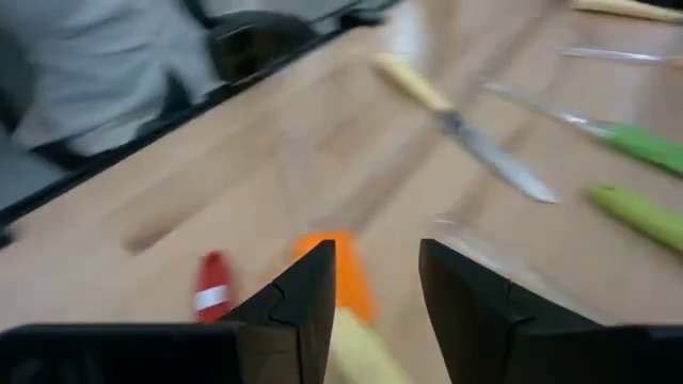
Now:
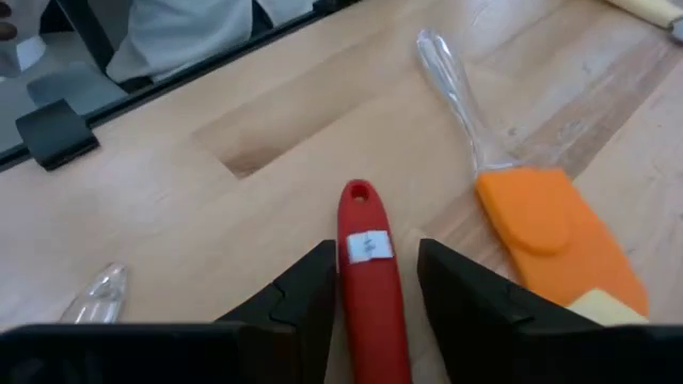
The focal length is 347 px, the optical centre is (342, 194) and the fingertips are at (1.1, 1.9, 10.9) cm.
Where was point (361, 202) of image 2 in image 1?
[213, 269]
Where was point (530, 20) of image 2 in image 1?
[359, 110]
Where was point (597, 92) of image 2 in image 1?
[386, 168]
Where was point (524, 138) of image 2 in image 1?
[336, 206]
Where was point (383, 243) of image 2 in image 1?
[222, 294]
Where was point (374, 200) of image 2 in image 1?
[221, 267]
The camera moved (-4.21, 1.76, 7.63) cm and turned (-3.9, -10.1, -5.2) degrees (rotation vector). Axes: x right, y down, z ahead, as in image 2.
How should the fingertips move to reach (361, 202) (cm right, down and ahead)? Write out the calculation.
Same point in image 1: (213, 269)
Lens distortion: small
Without the rotation = (213, 269) rotated by (3.9, 10.1, 5.2) degrees = (275, 233)
Parallax in x = 275 - 361 = -86 px
Pixels from centre = 275 - 342 = -67 px
Depth = (focal length * move right - pixels from centre * move ahead) / parallax = (347 * (-4.21) - (-67) * 7.63) / (-86) = (-1460.87 - (-511.21)) / (-86) = -949.66 / (-86) = 11.0 cm
Right of the camera = (x - centre x) * depth / focal length = (361 - 342) * 11.0 / 347 = 0.6 cm
Down from the camera = (y - centre y) * depth / focal length = (202 - 194) * 11.0 / 347 = 0.3 cm
Offset = (right, down, depth) - fingertips = (0.6, 0.3, 11.0) - (1.1, 1.9, 10.9) = (-0.5, -1.6, 0.1) cm
Between the fingers? maybe
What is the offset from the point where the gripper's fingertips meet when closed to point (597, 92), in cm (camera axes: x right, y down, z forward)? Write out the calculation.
Same point in image 1: (386, 168)
Lens distortion: small
Without the rotation = (386, 168) rotated by (3.9, 10.1, 5.2) degrees = (454, 150)
Parallax in x = 454 - 597 = -143 px
Pixels from centre = 454 - 342 = 112 px
Depth = (focal length * move right - pixels from centre * move ahead) / parallax = (347 * (-4.21) - 112 * 7.63) / (-143) = (-1460.87 - 854.56) / (-143) = -2315.43 / (-143) = 16.2 cm
Right of the camera = (x - centre x) * depth / focal length = (597 - 342) * 16.2 / 347 = 11.9 cm
Down from the camera = (y - centre y) * depth / focal length = (92 - 194) * 16.2 / 347 = -4.8 cm
Offset = (right, down, depth) - fingertips = (11.9, -4.8, 16.2) - (1.1, 1.9, 10.9) = (10.8, -6.7, 5.3) cm
Between the fingers? no
